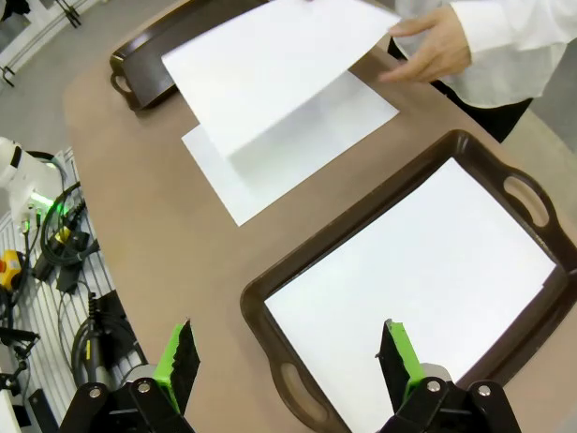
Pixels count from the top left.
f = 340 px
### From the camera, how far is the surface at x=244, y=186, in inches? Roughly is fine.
19

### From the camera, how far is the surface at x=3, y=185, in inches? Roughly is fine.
24

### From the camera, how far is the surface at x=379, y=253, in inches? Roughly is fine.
16

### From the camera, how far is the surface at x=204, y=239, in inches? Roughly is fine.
19

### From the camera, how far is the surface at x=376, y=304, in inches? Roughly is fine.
15

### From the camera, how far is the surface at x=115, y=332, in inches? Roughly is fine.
23

